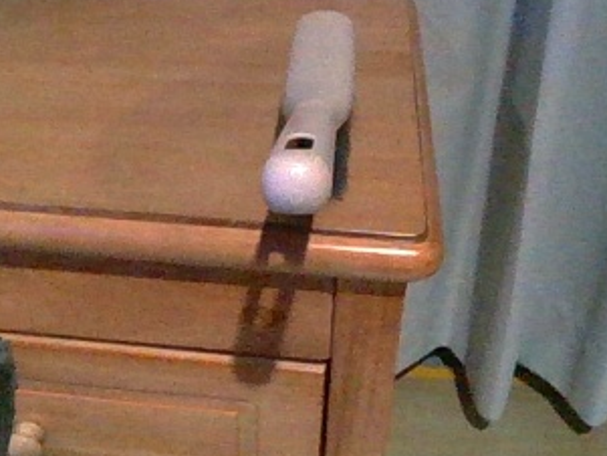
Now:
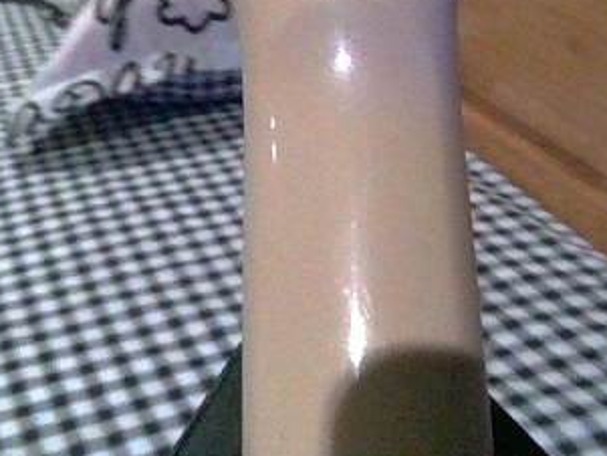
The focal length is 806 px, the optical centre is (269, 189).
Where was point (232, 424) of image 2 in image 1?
on the gripper
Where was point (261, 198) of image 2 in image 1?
moved
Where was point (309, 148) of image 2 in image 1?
moved
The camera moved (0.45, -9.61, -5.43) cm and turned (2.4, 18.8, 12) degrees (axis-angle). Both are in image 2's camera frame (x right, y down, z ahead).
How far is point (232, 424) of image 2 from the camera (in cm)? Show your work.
Match in image 1: it moves with the camera, so can't triangulate
Estimated depth ≈ 8.1 cm
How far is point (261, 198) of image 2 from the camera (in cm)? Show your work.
Match in image 1: it moved, so can't triangulate
Estimated depth ≈ 8.2 cm
